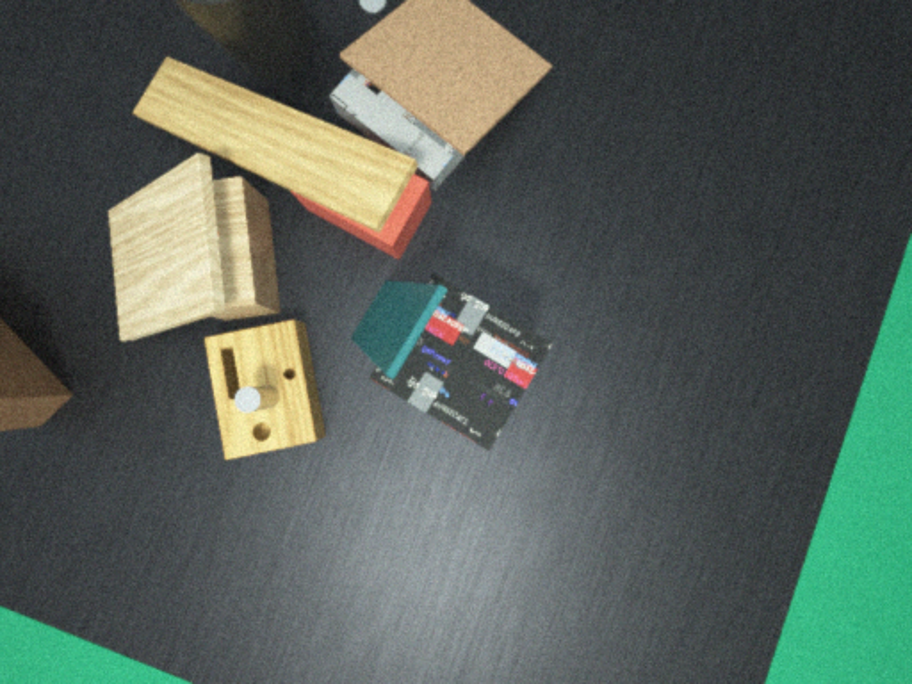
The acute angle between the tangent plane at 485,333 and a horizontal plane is 0 degrees.
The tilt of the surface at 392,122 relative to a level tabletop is 0 degrees.
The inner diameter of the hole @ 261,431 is 1.2 cm.
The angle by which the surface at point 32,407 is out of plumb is 0 degrees.
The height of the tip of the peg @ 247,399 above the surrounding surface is 3.2 cm.
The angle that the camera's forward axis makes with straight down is 4 degrees.
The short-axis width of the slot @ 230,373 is 0.8 cm.
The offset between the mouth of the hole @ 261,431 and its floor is 1.4 cm.
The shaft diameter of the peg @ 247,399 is 1.5 cm.
